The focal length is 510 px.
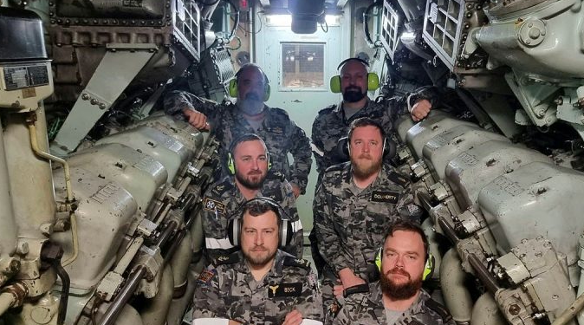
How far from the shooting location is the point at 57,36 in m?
3.77

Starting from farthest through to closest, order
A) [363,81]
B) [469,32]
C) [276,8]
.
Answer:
[276,8] > [363,81] > [469,32]

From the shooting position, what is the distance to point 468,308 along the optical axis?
327cm

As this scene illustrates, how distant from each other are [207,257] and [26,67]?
3104mm

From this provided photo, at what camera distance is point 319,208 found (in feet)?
12.8

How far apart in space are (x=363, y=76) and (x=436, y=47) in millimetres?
1495

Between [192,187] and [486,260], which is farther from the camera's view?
[192,187]

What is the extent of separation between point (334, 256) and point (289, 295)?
948 mm

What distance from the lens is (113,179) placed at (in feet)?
10.2

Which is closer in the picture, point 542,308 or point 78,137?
point 542,308

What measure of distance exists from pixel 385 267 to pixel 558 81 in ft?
4.24

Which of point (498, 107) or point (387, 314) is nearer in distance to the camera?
point (387, 314)

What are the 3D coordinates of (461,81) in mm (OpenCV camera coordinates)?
(1194, -574, 3524)

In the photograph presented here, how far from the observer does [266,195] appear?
4.18m

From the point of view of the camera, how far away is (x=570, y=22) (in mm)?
2263

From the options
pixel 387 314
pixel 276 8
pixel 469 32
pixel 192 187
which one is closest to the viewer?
pixel 387 314

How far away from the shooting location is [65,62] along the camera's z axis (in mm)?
3839

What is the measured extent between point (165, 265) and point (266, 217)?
120 centimetres

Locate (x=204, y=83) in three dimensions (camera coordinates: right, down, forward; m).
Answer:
(-1.18, -1.06, 6.88)

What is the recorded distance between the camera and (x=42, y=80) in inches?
76.8

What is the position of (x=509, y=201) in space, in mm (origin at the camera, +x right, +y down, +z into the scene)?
(1048, 187, 2388)

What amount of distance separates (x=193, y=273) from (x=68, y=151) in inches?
64.8

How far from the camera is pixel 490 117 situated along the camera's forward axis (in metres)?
3.93
